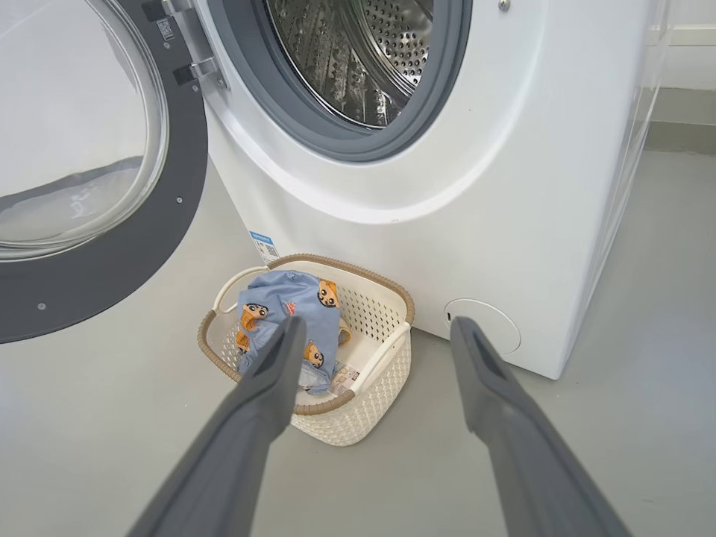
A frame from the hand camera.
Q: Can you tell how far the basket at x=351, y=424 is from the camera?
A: Seen from the camera, the basket at x=351, y=424 lies at a depth of 43.3cm.
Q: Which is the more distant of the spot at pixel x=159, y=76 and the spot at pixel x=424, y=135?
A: In terms of distance to the camera, between the spot at pixel x=159, y=76 and the spot at pixel x=424, y=135 the larger belongs to the spot at pixel x=159, y=76.
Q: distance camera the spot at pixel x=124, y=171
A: Measured from the camera, the spot at pixel x=124, y=171 is 46.9cm away.
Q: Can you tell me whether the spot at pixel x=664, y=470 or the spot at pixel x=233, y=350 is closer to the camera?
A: Between the spot at pixel x=664, y=470 and the spot at pixel x=233, y=350, the one that comes first in depth is the spot at pixel x=664, y=470.
